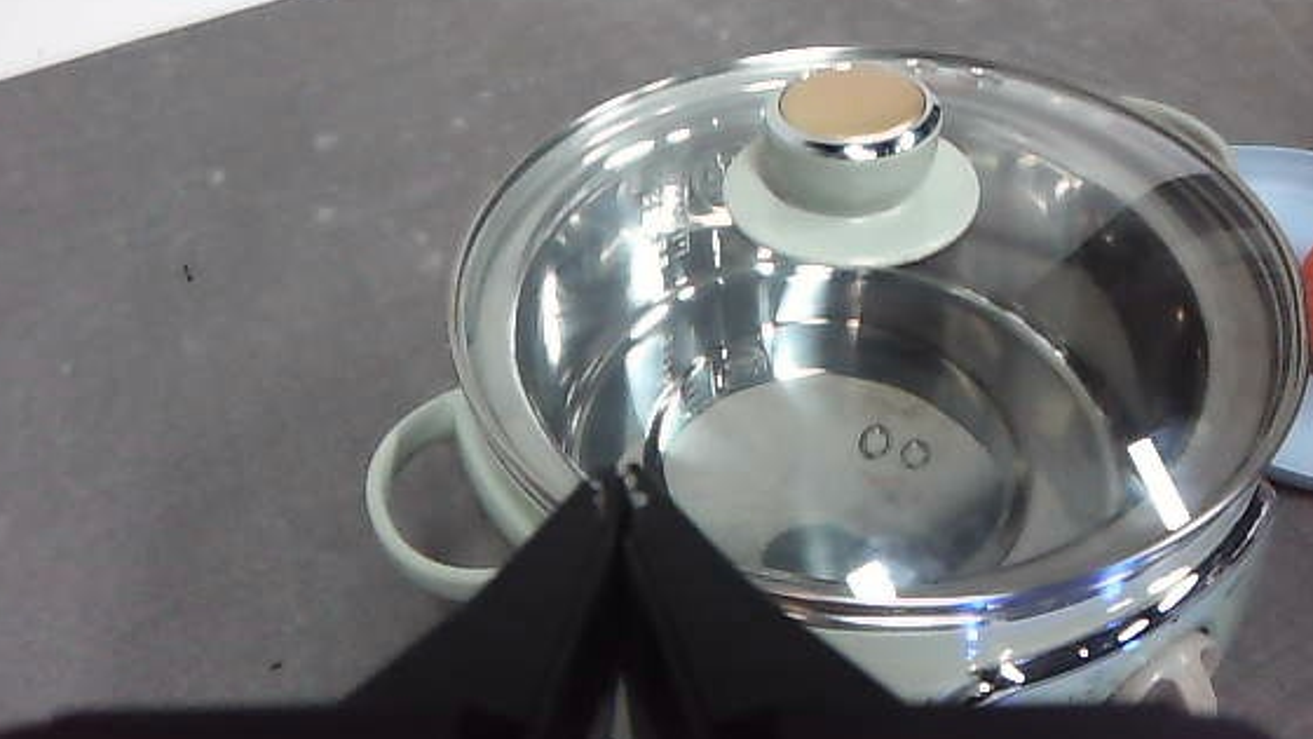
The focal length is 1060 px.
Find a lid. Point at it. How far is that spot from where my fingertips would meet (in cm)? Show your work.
Where the fingertips would meet: pixel (617, 500), depth ≈ 13.3 cm
Lid: pixel (1086, 371), depth ≈ 32.8 cm
Ahead = object depth - fingertip depth = 32.8 - 13.3 = 19.5 cm
Right of the fingertips ≈ 14.4 cm
Down from the fingertips ≈ 0.0 cm
Straight-line distance = √(ahead² + right² + down²) = √(19.5² + 14.4² + 0.0²) = 24.2 cm
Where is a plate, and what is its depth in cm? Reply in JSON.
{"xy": [1300, 184], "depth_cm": 51.2}
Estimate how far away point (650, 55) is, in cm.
66.5
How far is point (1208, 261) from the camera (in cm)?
31.0
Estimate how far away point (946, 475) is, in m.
0.337
